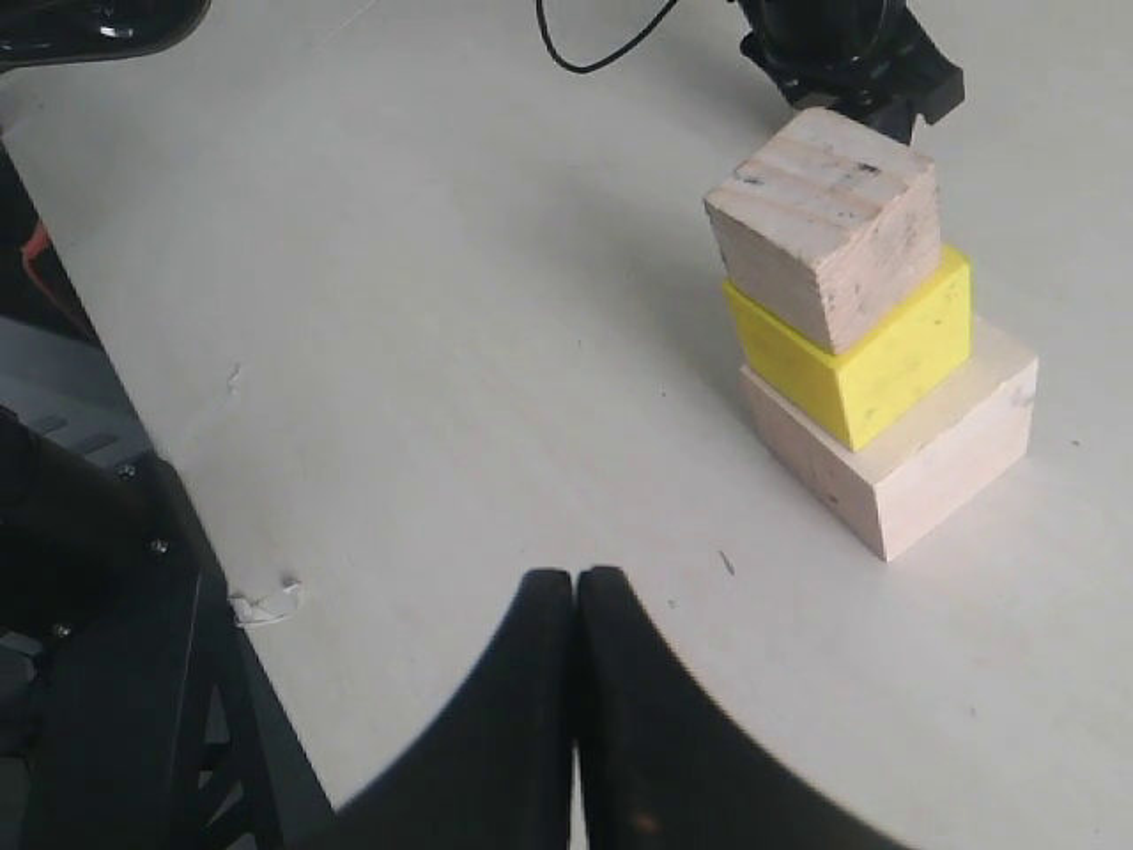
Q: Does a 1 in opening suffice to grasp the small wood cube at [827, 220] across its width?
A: No.
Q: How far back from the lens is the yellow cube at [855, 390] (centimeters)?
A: 30.7 cm.
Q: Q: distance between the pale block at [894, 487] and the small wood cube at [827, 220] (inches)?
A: 5.0 in.
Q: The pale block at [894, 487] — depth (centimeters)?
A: 34.0 cm.
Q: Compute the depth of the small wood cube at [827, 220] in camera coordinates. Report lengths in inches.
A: 10.4 in.
